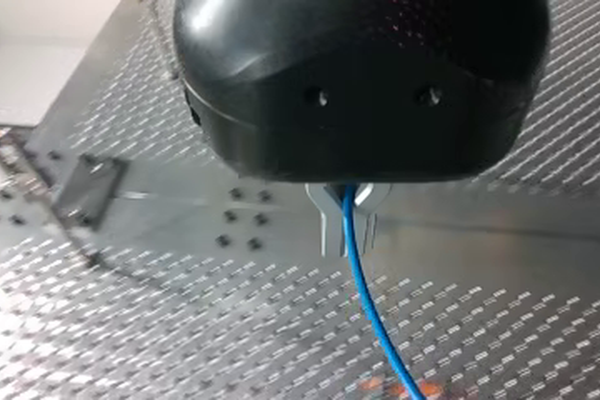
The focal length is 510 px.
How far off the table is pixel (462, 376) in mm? 0
